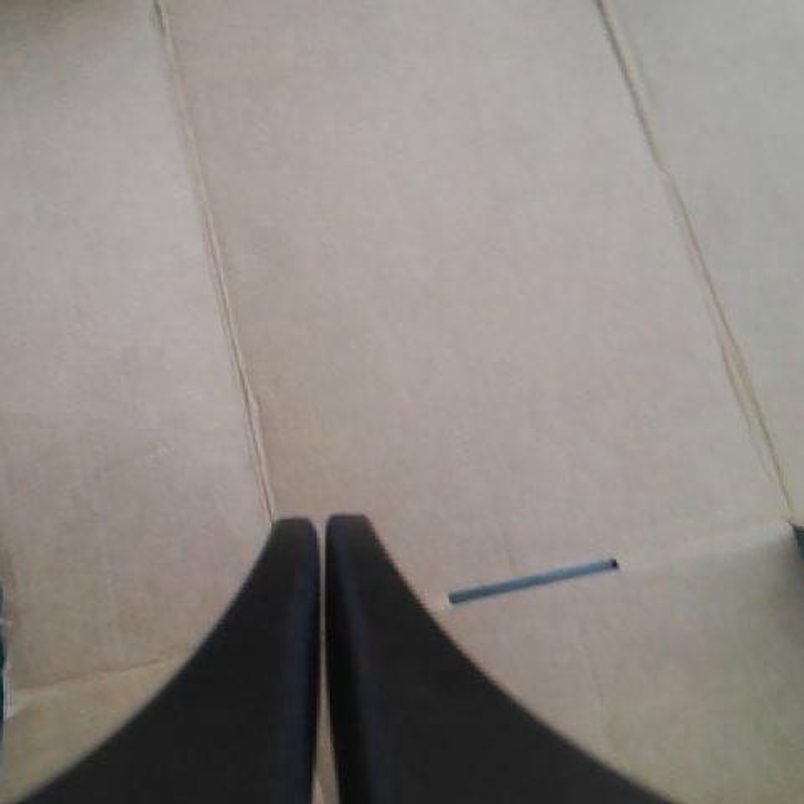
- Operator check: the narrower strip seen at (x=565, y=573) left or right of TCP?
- Right
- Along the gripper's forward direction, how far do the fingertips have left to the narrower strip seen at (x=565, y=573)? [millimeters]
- Roughly 147 mm
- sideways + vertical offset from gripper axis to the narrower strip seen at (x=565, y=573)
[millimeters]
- 88 mm to the right, 103 mm down
